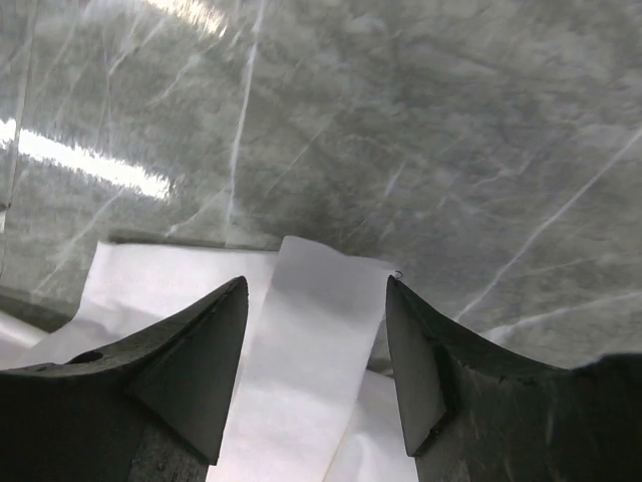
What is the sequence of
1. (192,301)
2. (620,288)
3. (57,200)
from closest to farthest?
(57,200) → (192,301) → (620,288)

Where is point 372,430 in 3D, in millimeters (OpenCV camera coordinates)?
(21, 93, 190)

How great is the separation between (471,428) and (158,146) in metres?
0.138

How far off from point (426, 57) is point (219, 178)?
0.299ft

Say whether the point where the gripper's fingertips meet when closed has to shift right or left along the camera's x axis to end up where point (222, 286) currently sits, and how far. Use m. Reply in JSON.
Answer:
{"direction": "left", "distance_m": 0.031}

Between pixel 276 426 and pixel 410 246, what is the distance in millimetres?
103

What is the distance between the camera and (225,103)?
0.144m

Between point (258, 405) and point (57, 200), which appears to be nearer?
point (57, 200)

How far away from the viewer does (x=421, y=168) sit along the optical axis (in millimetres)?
164

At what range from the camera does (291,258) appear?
17.5cm

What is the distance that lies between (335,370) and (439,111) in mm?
118

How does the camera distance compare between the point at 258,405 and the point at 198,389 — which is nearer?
the point at 198,389

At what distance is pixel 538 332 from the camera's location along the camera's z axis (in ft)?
0.695

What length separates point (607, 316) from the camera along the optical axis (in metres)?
0.213

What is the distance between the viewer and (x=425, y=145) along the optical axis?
160mm

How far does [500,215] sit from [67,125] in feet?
0.585

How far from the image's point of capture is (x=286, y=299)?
0.182 meters

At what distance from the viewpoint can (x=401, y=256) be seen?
18.1 centimetres

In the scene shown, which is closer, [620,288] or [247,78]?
[247,78]

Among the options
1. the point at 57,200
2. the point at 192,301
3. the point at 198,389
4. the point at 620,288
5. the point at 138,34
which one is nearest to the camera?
the point at 198,389

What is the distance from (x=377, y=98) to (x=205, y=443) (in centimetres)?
12.7

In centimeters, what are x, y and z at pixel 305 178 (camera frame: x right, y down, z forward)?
(-0.9, -2.5, 16.0)

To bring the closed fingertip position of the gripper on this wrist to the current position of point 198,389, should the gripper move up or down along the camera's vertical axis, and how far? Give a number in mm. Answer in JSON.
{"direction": "down", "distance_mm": 18}

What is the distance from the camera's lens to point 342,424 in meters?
0.185

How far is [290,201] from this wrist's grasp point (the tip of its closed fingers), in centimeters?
3.8

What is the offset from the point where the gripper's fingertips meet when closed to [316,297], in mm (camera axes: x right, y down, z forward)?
(0, 9, 34)

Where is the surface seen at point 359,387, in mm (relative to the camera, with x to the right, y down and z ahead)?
(14, 69, 183)
